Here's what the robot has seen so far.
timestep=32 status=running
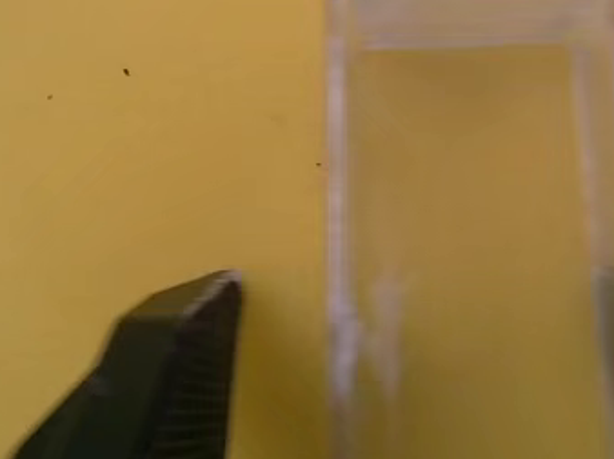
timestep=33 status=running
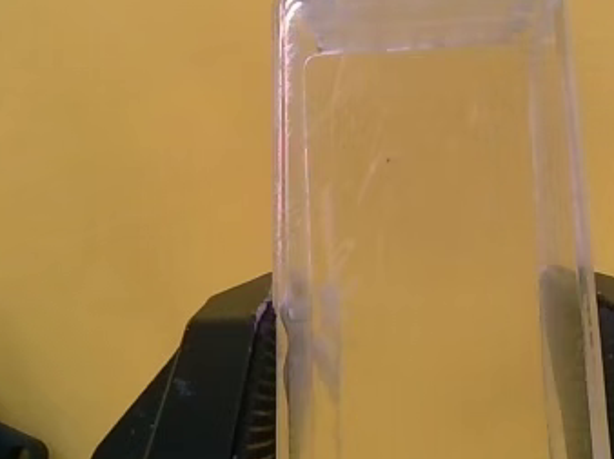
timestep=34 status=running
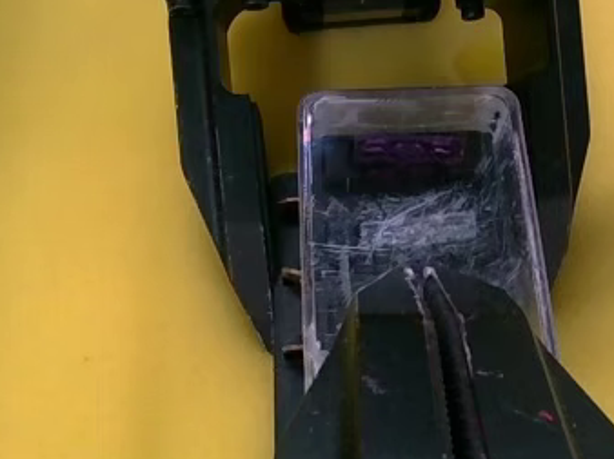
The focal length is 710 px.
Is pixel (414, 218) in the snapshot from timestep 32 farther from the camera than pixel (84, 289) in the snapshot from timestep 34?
nope

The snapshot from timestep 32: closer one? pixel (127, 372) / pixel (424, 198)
pixel (127, 372)

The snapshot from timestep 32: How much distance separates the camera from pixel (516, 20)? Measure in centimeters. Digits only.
9.7

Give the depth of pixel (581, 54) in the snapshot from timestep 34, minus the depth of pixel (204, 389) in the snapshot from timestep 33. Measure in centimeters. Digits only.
6.8

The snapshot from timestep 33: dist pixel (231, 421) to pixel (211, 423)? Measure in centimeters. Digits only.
0.2

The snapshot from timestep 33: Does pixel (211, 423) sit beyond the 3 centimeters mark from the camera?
yep

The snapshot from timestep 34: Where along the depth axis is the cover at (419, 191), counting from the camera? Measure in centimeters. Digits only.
13.1

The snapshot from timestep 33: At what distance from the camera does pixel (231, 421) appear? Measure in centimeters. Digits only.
6.6

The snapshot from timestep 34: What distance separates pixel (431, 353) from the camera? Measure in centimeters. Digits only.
7.1

